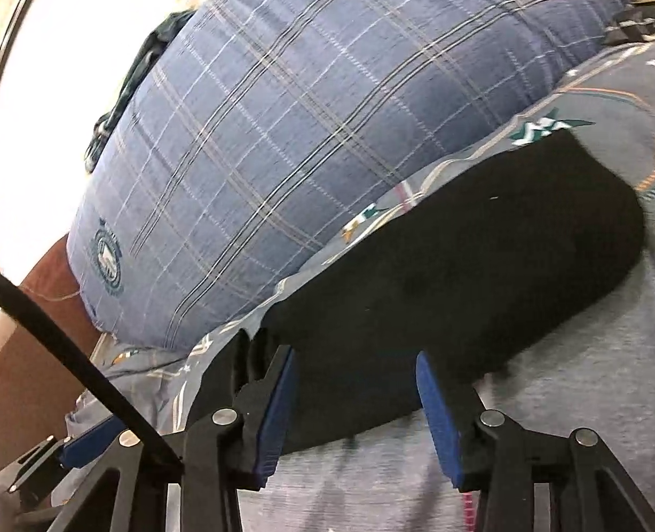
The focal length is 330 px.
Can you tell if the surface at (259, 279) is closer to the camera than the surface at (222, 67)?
Nope.
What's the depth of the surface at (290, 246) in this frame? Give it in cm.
Roughly 48.8 cm.
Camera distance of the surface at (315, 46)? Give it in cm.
It's 35.8 cm away.
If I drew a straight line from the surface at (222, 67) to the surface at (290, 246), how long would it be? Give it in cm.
Straight line: 29.5 cm.
